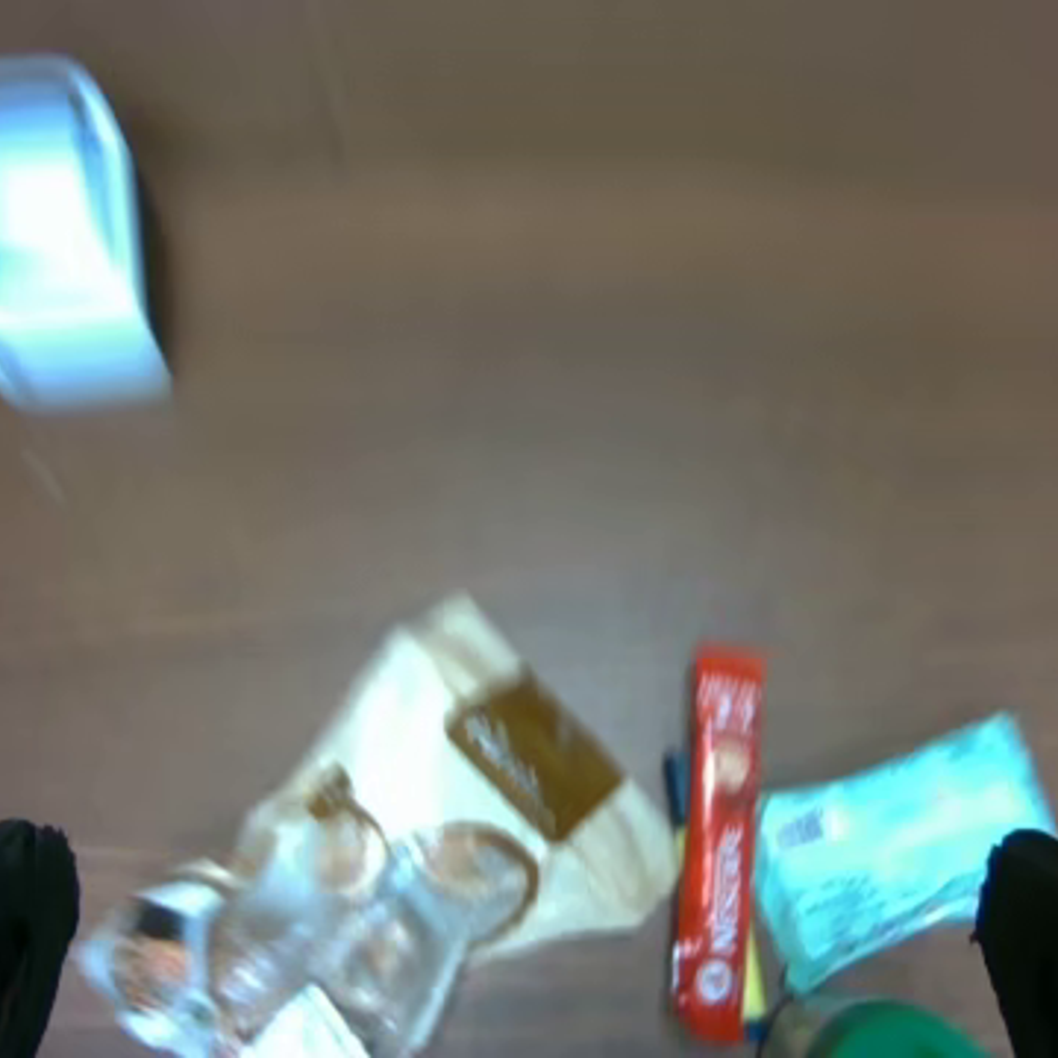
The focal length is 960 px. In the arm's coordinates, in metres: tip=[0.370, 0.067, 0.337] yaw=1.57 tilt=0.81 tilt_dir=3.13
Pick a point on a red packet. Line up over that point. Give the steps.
Red packet: pixel (730, 674)
Going straight down, the gripper lands at: (521, 901)
Error right in the image ≈ 0.093 m
Error up in the image ≈ 0.096 m
Image right, in the arm's axes = (cos(yaw), sin(yaw)) = (cos(1.57), sin(1.57)) = (0.001, 1.000)
Image up, in the arm's axes = (-sin(yaw), cos(yaw)) = (-1.000, 0.001)
Move = error right · image right + error up · image up = 0.093 · (0.001, 1.000) + 0.096 · (-1.000, 0.001) = (-0.096, 0.093) m
Goal = tip + move = (0.370, 0.067) + (-0.096, 0.093) = (0.274, 0.160) m
Length of the move = √((-0.096)² + 0.093²) = 0.134 m
Lined up before moving (within 0.02 m)? 0.134 ≥ 0.02, so no
